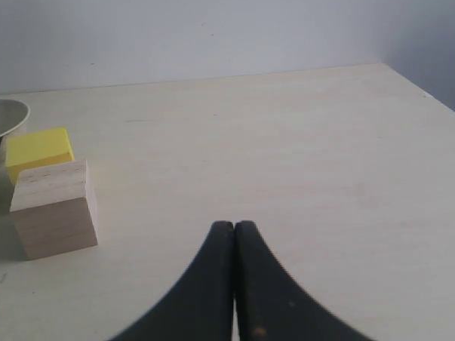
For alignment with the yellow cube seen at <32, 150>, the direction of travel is left.
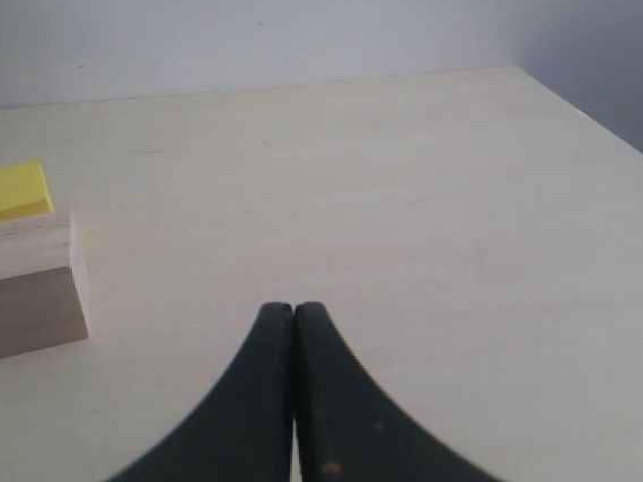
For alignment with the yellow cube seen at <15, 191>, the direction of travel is left.
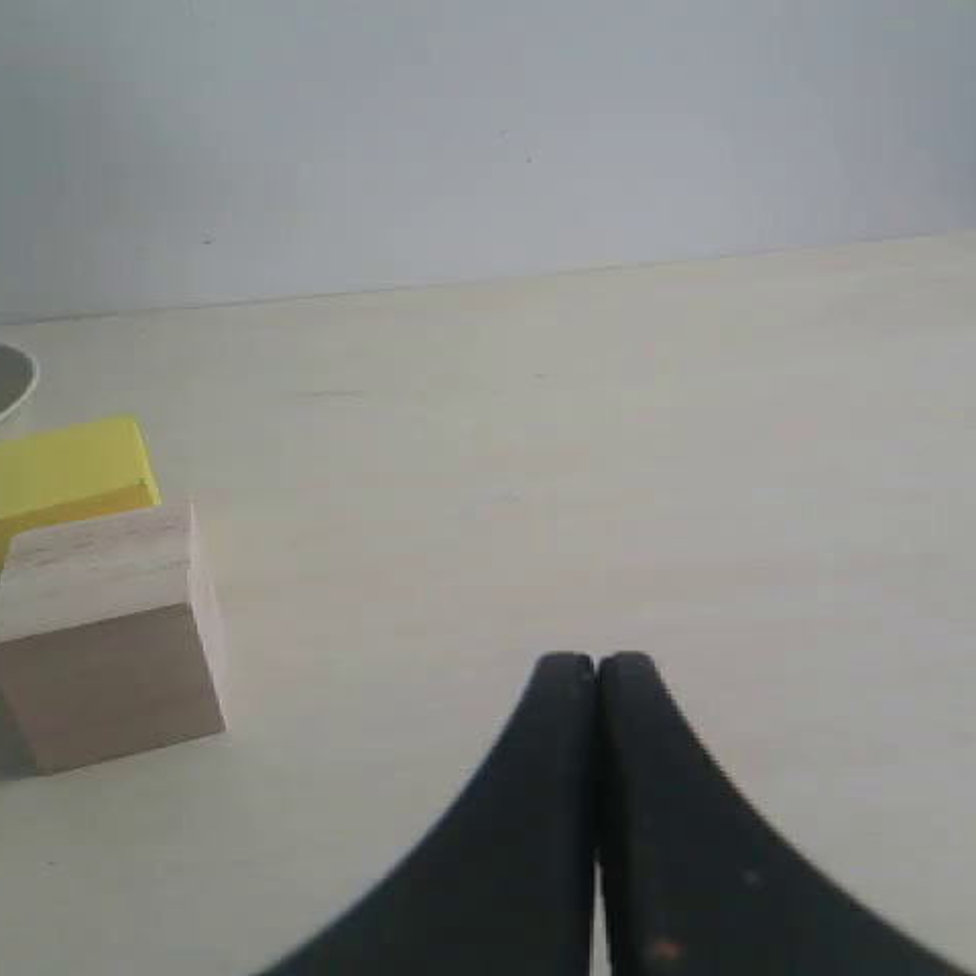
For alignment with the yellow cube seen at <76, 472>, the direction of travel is left.
